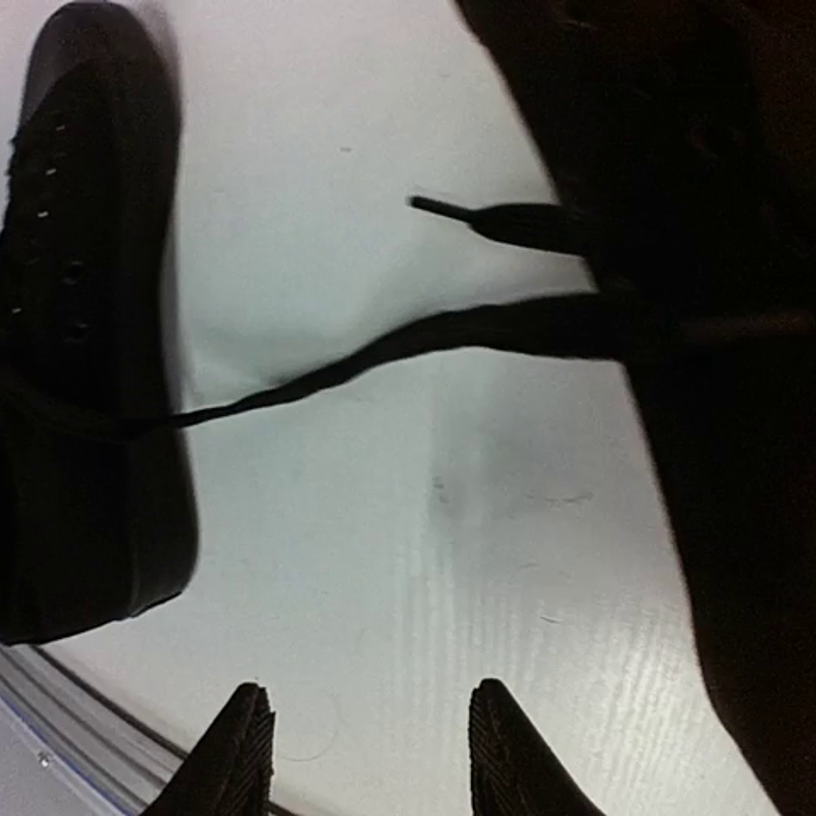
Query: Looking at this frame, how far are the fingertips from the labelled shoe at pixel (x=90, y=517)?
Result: The fingertips are 12.1 cm from the labelled shoe at pixel (x=90, y=517).
